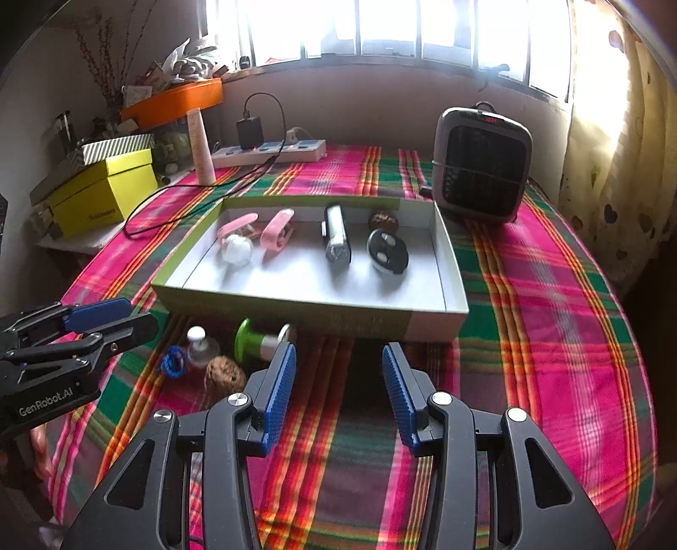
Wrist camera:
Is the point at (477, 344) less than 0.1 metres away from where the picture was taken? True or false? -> false
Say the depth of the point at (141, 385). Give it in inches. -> Depth: 6.0 inches.
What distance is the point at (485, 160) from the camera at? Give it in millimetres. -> About 230 millimetres.
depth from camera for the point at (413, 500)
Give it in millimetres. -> Approximately 101 millimetres.
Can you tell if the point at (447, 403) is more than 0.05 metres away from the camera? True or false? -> true
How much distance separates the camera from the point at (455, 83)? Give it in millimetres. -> The point at (455, 83) sits about 413 millimetres away.
